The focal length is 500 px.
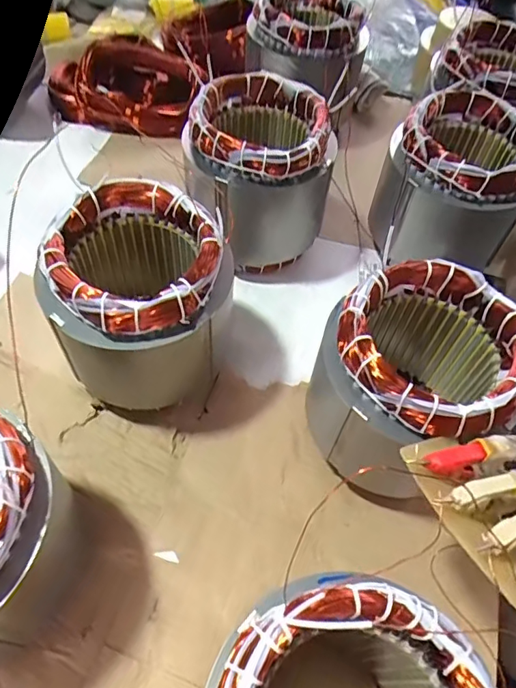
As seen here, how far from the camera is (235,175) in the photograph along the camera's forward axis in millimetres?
481

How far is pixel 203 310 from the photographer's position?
15.30 inches

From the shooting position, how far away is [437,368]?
0.46 m

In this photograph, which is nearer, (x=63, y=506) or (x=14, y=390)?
(x=63, y=506)

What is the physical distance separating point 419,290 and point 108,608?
13.69 inches

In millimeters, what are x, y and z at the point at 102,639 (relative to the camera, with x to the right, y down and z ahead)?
(-116, 220, 375)

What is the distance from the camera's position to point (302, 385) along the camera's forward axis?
50.9cm

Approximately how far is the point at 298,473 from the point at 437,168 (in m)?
0.31

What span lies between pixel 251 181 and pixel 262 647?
38.4 centimetres

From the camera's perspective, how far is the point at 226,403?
499 millimetres

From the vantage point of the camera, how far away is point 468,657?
24.9cm

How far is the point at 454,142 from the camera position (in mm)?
583

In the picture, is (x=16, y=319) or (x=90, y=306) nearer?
(x=90, y=306)

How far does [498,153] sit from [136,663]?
0.65 m

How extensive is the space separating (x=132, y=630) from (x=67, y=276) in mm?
269

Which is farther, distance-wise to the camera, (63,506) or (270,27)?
(270,27)

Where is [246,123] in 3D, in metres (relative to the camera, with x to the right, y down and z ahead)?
(-0.013, -0.245, 0.560)

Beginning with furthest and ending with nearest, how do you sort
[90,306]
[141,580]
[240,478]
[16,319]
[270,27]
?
1. [270,27]
2. [16,319]
3. [240,478]
4. [141,580]
5. [90,306]

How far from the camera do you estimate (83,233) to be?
420 millimetres

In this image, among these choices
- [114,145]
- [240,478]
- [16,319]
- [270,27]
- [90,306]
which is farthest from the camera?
[114,145]

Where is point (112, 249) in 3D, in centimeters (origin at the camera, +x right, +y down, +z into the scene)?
(-13.2, -8.6, 45.8)

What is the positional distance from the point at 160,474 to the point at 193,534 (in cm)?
6.1

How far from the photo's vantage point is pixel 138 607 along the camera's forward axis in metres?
0.39
